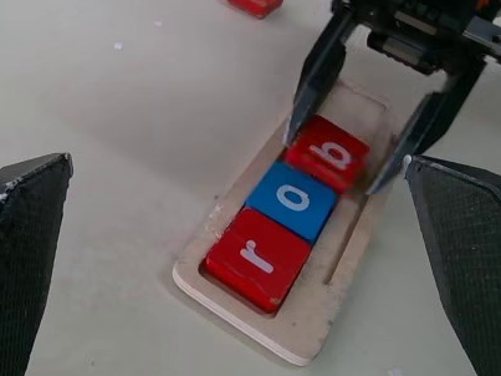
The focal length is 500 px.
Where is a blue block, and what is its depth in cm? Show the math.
Location: (289, 197)
Opposite edges: (261, 181), (326, 219)
Apparent size = √((326 - 261)² + (219 - 181)²) = 75 px
Physical size ≈ 3.1 cm
Depth = focal length × physical size / apparent size = 500 × 3.1 / 75 = 20.7 cm
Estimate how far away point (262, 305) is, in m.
0.171
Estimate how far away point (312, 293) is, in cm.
18.0
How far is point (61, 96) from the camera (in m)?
0.231
